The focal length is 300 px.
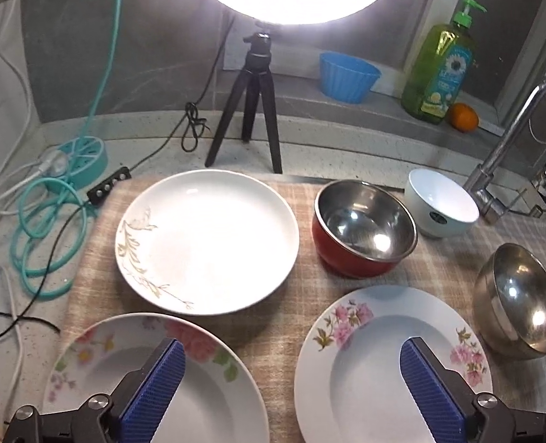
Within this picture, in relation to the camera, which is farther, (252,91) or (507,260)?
(252,91)

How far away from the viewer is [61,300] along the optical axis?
25.9 cm

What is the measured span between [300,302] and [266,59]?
0.289m

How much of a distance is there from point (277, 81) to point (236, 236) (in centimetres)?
33.9

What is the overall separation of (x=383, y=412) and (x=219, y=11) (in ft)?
1.722

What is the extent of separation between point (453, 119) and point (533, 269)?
0.387 metres

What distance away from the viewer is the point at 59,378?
160mm

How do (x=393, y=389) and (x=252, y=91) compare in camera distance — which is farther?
(x=252, y=91)

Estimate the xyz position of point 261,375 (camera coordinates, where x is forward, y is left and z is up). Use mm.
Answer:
(217, 11, -125)

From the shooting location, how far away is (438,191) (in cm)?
37.3

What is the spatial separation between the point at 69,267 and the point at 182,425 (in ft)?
0.753

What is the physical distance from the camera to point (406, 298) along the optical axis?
0.853ft

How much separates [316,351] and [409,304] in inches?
4.35

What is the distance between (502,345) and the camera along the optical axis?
0.711ft

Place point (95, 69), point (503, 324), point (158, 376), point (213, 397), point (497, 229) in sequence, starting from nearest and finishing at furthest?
point (158, 376) < point (213, 397) < point (503, 324) < point (95, 69) < point (497, 229)

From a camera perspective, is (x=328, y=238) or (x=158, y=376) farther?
(x=328, y=238)

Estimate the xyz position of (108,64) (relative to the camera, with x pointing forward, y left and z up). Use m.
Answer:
(0.306, 0.219, 0.214)

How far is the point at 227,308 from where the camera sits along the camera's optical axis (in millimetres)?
226

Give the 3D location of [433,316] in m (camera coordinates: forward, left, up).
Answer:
(0.250, -0.160, -0.091)

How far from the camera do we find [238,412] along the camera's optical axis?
0.179 m

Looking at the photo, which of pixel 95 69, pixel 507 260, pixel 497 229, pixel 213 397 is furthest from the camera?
pixel 497 229

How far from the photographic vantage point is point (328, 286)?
28.5 centimetres

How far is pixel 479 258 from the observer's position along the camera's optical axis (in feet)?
1.145
